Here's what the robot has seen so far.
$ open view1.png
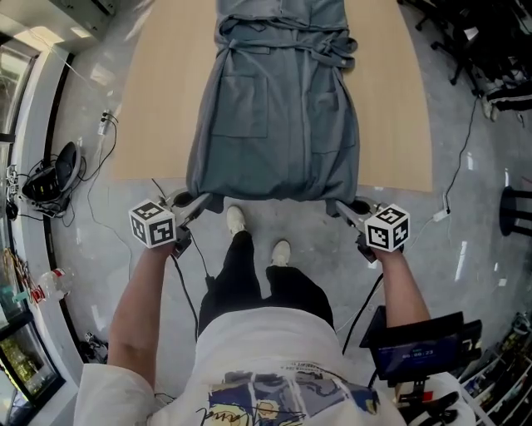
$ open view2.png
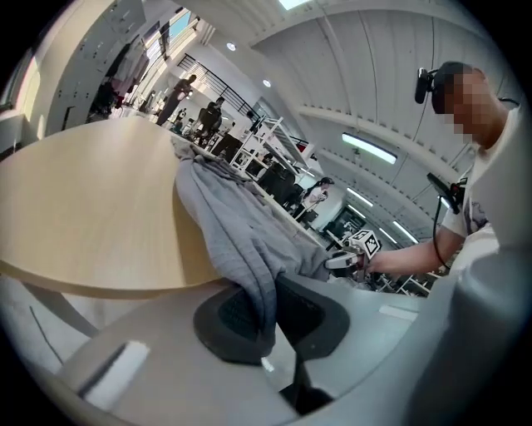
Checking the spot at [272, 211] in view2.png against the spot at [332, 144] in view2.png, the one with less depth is the spot at [272, 211] in view2.png.
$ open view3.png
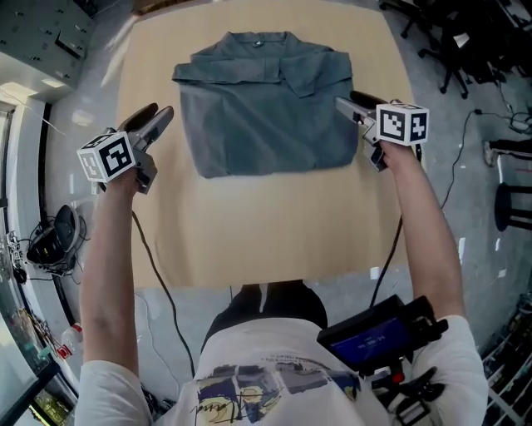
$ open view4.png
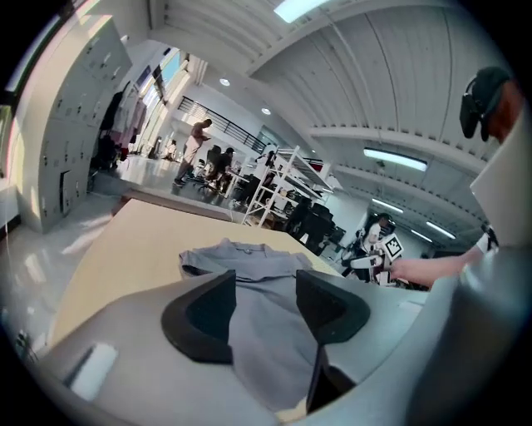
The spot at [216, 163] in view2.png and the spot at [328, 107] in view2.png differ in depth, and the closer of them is the spot at [216, 163] in view2.png.
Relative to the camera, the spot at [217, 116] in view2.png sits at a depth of 2.79 meters.
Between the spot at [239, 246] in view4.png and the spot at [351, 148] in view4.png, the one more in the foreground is the spot at [239, 246] in view4.png.
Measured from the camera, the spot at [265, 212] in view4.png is 2.34 meters away.
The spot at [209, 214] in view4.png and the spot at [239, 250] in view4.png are 1.93 meters apart.
